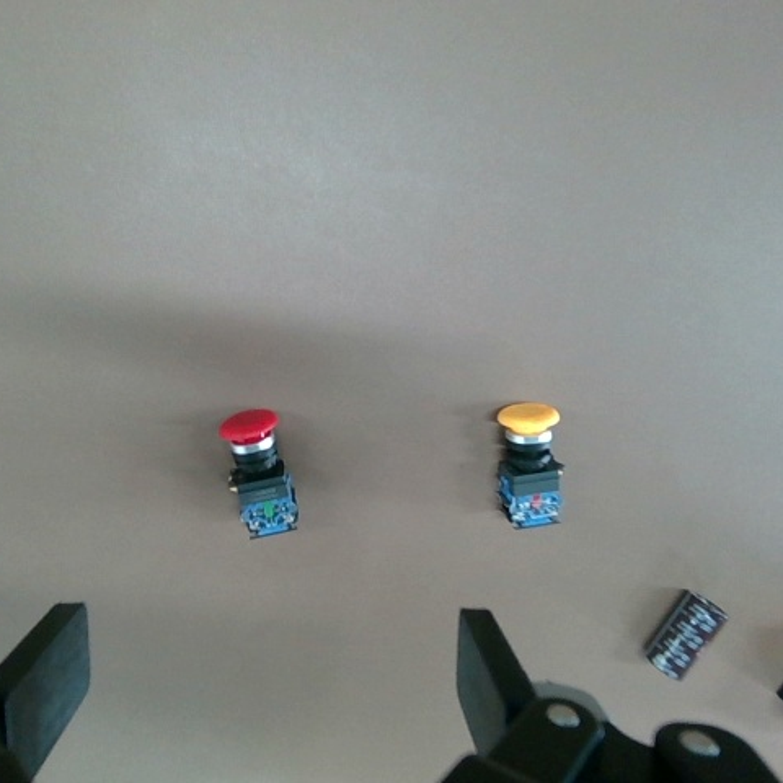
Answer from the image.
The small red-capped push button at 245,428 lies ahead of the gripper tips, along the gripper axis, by 23.7 cm.
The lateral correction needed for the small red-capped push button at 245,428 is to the left.
